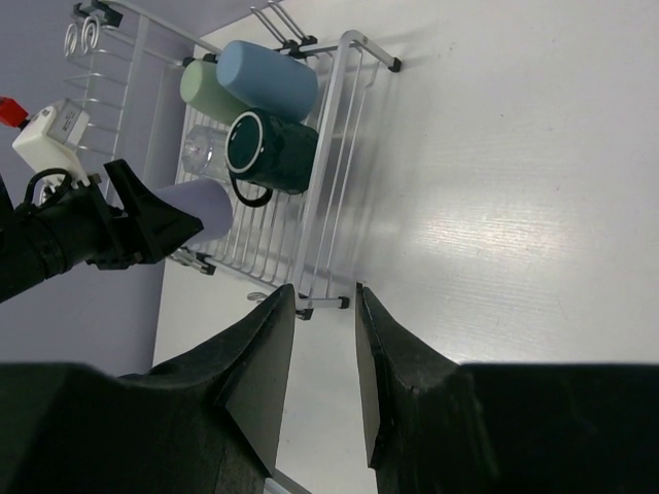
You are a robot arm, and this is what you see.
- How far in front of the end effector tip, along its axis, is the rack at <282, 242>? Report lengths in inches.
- Ignoring sideways offset, the rack at <282, 242> is ahead of the fingertips along the gripper's axis by 11.8 inches.
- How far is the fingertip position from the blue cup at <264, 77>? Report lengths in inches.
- From the fingertips, the distance to the blue cup at <264, 77> comes to 14.7 inches.
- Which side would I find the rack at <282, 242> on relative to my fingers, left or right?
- Aligning the TCP with the rack at <282, 242> requires a shift to the left.
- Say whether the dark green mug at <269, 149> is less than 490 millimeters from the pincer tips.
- yes
